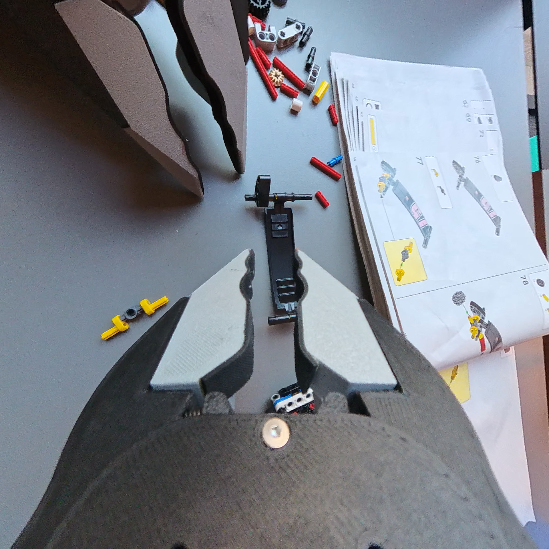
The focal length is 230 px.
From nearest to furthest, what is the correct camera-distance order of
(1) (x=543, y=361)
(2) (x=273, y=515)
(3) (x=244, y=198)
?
(2) (x=273, y=515), (3) (x=244, y=198), (1) (x=543, y=361)

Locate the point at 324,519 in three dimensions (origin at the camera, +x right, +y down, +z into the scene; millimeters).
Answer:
(8, 41, 39)

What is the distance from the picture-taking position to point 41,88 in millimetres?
149

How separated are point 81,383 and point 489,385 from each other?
15.30 inches

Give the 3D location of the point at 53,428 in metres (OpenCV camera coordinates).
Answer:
(-0.146, 0.102, 0.152)

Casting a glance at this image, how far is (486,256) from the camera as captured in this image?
0.217 meters

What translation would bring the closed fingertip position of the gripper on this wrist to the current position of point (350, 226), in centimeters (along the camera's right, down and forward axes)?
(7.1, -3.1, 6.1)

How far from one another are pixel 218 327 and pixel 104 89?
0.117 m

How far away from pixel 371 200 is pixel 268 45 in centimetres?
14.9

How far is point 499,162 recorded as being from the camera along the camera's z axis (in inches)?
9.95

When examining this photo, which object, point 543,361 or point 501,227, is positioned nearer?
point 501,227

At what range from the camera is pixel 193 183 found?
0.514ft

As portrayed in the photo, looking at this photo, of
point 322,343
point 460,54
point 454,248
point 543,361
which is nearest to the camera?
point 322,343

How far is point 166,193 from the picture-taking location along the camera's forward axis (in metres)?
0.170

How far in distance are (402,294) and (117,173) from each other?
0.766 feet

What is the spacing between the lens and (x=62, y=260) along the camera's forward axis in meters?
0.153

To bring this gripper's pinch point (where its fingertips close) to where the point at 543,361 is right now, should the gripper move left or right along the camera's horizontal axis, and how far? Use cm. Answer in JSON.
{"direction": "right", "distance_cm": 34.1}

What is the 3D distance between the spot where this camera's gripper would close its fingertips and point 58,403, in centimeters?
17.4

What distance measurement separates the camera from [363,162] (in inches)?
8.04

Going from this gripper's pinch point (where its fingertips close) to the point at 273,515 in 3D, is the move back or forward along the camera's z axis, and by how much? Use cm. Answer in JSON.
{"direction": "back", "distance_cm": 11.3}

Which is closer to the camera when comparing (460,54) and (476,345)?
(476,345)

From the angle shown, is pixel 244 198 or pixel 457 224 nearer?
pixel 244 198

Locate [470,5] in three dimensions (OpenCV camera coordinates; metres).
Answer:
(0.212, -0.291, 0.248)

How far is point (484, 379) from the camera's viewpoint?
255mm

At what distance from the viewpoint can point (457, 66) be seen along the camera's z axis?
24.5 cm

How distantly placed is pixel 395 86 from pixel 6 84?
0.300 m

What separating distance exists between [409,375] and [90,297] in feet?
0.620
